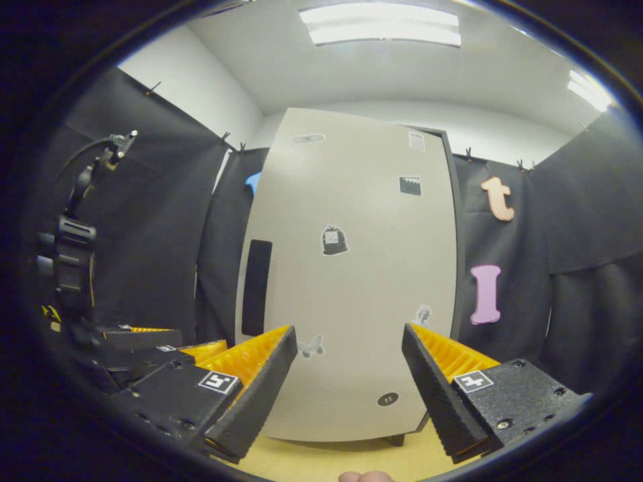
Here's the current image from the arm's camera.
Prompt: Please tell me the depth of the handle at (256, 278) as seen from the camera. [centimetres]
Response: Roughly 28 cm from the viewpoint.

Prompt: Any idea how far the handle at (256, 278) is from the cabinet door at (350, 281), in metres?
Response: Somewhere around 0.13 m.

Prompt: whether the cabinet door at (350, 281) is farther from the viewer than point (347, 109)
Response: no

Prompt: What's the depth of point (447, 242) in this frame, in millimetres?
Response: Close to 283 mm.

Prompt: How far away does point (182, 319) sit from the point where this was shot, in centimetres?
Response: 77 cm or so.

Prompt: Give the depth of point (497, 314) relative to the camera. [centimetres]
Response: Maybe 55 cm.

